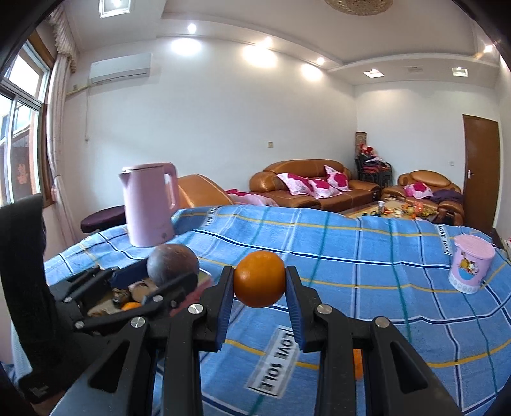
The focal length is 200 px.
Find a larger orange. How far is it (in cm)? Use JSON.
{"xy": [259, 275], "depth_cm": 10.8}
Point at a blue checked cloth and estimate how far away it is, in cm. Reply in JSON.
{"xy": [366, 266], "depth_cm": 32.5}
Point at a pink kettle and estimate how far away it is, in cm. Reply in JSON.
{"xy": [149, 205], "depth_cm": 44.5}
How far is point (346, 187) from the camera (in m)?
2.850
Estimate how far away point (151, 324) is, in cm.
6.6
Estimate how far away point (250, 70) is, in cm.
228.7
